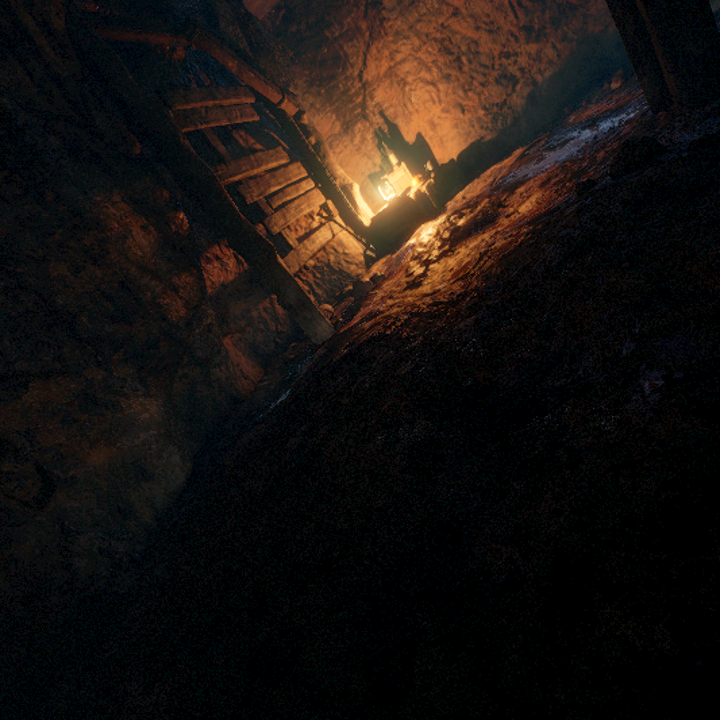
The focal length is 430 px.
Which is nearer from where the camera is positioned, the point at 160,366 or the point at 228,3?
the point at 160,366

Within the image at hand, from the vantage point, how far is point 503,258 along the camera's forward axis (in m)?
3.17

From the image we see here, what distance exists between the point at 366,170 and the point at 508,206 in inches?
207

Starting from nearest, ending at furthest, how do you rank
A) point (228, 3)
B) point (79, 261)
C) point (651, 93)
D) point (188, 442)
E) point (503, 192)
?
point (651, 93) → point (79, 261) → point (188, 442) → point (503, 192) → point (228, 3)

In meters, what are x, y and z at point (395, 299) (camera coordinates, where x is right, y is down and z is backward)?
(0.40, -0.67, -4.86)

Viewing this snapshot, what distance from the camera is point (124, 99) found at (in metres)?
4.54

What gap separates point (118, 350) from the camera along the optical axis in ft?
14.3

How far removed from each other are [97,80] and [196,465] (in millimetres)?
4025

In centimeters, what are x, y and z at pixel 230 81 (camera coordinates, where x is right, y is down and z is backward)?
(-225, -483, -786)

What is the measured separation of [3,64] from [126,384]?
10.00ft

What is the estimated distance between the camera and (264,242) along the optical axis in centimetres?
505

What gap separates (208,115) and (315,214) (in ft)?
6.93

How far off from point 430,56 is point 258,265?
5480mm

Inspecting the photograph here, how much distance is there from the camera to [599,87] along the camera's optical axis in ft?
24.3

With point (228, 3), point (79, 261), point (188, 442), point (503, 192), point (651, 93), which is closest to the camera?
point (651, 93)

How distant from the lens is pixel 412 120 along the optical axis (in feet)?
28.0

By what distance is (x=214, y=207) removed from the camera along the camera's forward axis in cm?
490

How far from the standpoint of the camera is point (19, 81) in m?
4.22

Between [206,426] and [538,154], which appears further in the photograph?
[538,154]

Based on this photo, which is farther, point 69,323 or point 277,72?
point 277,72

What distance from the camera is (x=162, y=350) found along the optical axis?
4695 millimetres

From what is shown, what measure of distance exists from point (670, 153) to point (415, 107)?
664cm

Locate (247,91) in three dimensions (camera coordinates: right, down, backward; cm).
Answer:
(-172, -413, -694)
